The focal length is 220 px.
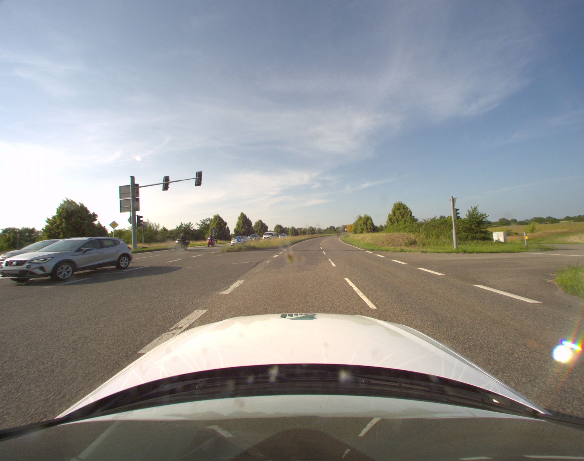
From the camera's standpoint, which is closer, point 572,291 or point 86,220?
point 572,291

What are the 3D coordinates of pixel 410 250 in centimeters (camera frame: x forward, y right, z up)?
(1767, 959, -161)

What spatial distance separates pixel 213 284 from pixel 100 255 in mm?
6189

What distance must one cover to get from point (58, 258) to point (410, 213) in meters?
39.1

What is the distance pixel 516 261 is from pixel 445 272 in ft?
17.0

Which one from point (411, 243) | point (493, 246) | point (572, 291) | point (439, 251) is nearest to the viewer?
point (572, 291)

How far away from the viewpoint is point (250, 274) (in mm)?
8481

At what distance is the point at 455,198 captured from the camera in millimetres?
16227

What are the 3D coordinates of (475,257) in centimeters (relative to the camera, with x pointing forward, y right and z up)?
(1213, 1028, -152)

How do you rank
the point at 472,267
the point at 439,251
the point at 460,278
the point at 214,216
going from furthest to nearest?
the point at 214,216, the point at 439,251, the point at 472,267, the point at 460,278

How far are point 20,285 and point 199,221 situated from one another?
68310mm

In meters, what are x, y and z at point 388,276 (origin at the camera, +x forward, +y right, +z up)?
(7.63, 3.39, -1.60)

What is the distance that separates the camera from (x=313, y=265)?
10.6m

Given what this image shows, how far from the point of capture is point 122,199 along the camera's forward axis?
874 inches

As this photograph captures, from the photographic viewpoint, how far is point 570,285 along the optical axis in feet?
17.3

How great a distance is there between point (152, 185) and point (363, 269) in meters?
21.1

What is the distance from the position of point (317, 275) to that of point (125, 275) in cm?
766

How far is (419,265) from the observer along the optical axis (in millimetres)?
10183

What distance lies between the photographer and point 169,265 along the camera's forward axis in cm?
1183

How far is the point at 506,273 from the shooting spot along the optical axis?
7719 mm

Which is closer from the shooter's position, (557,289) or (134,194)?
(557,289)

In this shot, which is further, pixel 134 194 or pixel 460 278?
pixel 134 194

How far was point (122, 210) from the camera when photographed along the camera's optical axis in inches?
882
